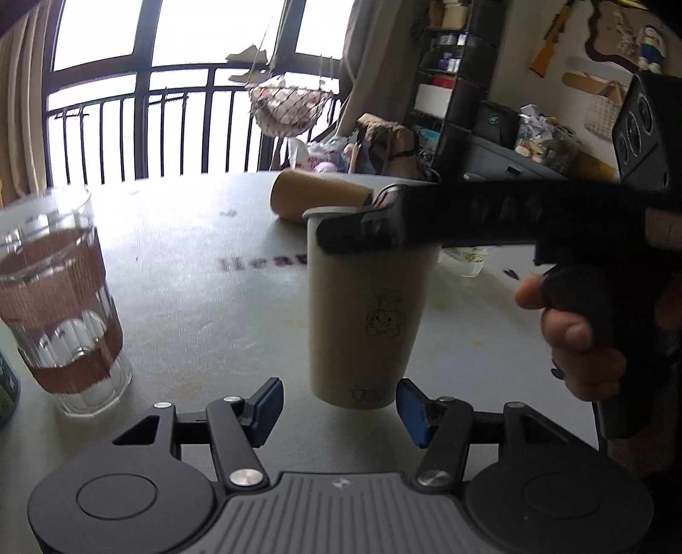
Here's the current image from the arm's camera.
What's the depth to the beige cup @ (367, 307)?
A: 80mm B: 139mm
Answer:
B
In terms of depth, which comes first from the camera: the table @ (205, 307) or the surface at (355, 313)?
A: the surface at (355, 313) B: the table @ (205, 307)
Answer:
A
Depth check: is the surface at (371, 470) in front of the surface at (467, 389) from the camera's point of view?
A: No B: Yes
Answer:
B
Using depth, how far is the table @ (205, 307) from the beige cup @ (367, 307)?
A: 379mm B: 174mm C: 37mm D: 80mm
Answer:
B
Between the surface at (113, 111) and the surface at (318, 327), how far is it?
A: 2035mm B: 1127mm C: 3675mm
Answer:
A
